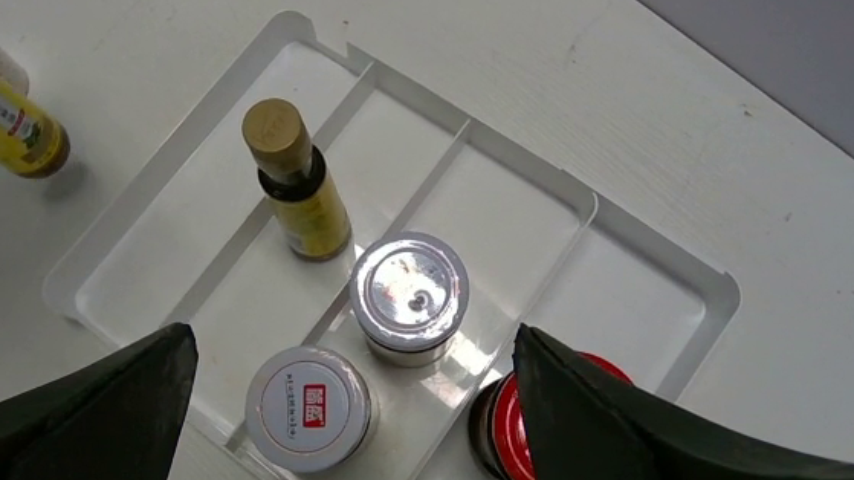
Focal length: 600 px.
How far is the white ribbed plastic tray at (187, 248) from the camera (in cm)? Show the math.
Actual size ≈ 27.3 cm
Opposite edges: (257, 472), (512, 143)
Apparent size = √((512 − 257)² + (472 − 143)²) = 416 px
Distance = focal length × actual size ÷ apparent size = 600 × 27.3 ÷ 416 = 39.4 cm
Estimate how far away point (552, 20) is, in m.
0.454
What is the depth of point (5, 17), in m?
0.480
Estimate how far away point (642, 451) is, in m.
0.080
